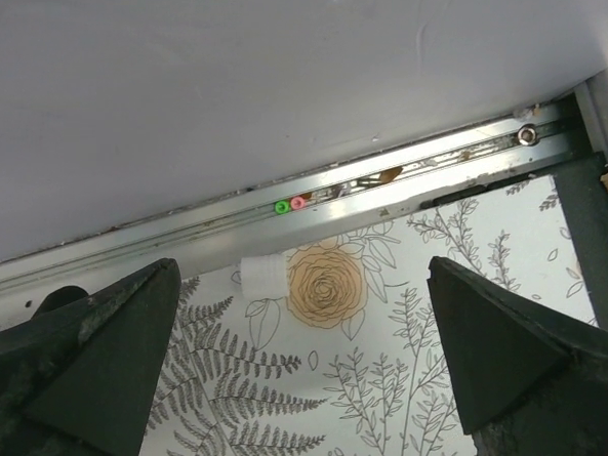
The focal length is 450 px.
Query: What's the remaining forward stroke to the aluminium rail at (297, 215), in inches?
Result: 3.5
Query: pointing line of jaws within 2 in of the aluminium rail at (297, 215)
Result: Nope.
